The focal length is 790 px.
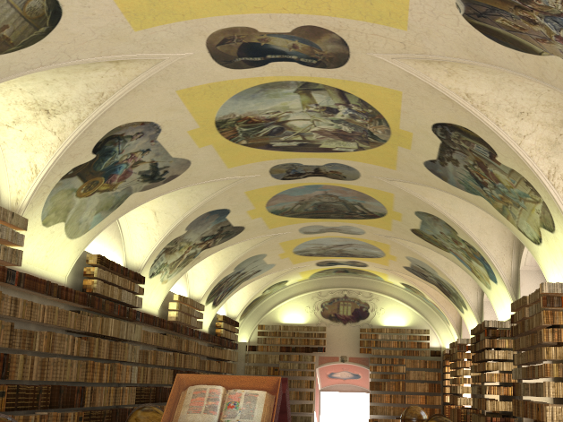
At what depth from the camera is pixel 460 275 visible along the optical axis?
1152 inches

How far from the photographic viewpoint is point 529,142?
1396cm

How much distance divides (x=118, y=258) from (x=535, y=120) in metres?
13.1

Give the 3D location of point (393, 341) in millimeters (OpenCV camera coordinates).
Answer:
(5447, 6358, 38410)

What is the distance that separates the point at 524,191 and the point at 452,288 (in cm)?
1550

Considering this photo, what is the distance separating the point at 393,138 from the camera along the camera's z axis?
56.6ft

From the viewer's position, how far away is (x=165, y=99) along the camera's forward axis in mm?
15219

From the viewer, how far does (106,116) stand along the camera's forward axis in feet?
49.2

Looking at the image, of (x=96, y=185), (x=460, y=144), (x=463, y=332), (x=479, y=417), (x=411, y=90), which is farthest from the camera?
(x=463, y=332)

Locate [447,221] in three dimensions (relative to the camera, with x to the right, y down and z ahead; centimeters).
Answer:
(467, 30, 2207)

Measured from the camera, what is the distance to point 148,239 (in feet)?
75.4

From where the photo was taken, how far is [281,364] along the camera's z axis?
3879 cm

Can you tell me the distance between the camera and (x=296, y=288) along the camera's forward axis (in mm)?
40365

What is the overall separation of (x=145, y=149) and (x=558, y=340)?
9.21 m

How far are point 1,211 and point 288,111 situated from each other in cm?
599

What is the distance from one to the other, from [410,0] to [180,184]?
1023cm

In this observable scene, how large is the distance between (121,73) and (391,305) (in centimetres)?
2791

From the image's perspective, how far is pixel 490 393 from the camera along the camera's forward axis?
21113 mm

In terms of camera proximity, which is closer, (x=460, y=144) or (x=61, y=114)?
(x=61, y=114)

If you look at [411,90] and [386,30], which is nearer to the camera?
[386,30]

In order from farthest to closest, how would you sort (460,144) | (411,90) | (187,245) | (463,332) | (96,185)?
(463,332), (187,245), (96,185), (460,144), (411,90)

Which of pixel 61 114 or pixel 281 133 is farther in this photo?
pixel 281 133

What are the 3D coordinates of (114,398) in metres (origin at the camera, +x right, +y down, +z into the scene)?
(-4.27, 4.78, 20.54)
